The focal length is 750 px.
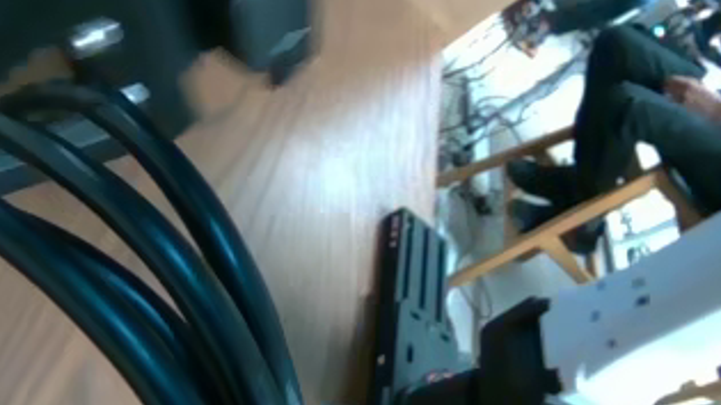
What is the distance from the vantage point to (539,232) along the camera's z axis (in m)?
2.047

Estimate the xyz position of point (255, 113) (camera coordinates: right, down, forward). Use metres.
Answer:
(-0.086, -0.072, 0.593)

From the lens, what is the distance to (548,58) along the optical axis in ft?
11.831

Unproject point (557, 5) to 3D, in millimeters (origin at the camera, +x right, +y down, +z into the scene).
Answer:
(909, -922, 3555)

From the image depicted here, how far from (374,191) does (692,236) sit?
329mm

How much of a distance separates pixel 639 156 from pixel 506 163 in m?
0.455

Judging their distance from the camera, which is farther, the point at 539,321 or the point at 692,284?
the point at 539,321

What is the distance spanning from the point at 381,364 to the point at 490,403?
12.1 cm

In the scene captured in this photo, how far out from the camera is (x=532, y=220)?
2216mm

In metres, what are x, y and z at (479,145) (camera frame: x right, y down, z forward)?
(0.454, -0.225, 2.956)

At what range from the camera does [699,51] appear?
240.4 centimetres

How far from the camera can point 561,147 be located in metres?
2.317

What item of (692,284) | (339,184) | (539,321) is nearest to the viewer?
(692,284)

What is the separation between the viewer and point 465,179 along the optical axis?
2.458 m

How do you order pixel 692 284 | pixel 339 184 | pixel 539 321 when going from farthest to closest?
pixel 339 184 → pixel 539 321 → pixel 692 284

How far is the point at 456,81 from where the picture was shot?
3.125m

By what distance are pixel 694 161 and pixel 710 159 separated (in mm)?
35

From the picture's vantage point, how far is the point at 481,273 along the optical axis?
81.43 inches

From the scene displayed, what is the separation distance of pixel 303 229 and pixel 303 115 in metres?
0.117

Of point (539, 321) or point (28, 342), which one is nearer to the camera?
point (28, 342)

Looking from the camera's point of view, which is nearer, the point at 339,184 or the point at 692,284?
the point at 692,284

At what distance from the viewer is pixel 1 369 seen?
0.354 metres
